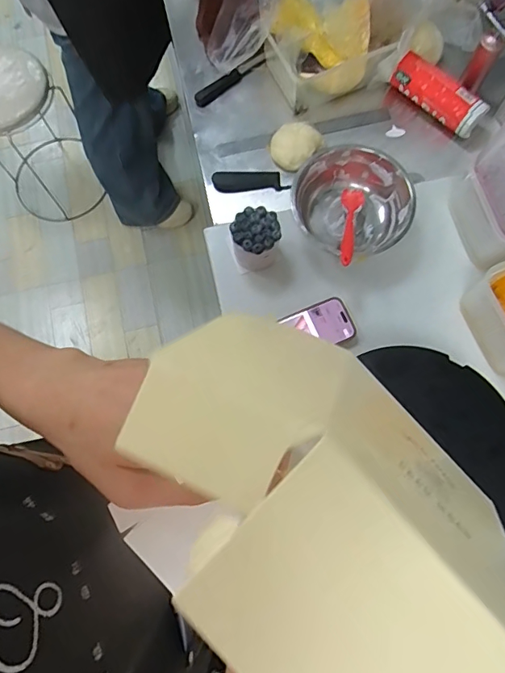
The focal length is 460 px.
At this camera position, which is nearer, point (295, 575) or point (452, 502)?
point (295, 575)

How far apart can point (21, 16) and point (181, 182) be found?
0.918 metres

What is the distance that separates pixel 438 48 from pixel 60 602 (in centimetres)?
98.8

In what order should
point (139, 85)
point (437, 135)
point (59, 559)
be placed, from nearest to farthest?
point (59, 559) < point (437, 135) < point (139, 85)

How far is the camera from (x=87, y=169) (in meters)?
1.651

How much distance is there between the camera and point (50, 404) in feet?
0.852

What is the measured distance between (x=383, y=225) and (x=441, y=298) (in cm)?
15.1

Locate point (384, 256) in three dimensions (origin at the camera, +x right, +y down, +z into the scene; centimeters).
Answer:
(21.6, -13.1, 74.6)

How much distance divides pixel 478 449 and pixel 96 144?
1162 mm

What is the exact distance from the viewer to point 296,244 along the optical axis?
0.744 meters

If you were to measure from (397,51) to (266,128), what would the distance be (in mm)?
248

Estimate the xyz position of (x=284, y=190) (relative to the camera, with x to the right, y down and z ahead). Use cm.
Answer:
(5.6, -25.7, 80.4)

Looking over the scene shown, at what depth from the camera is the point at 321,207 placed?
780mm

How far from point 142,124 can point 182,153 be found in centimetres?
49.7

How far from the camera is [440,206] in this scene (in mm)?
749

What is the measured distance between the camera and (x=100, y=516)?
0.359 meters

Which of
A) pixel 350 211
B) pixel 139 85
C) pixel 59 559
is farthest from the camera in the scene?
pixel 139 85

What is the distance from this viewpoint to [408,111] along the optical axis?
33.08 inches

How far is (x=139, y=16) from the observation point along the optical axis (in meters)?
1.024

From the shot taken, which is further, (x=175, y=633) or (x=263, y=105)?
(x=263, y=105)

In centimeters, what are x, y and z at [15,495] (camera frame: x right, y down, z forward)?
(-16.1, 10.8, 31.0)

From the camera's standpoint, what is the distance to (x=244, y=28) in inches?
30.25

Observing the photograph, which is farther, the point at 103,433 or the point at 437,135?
the point at 437,135
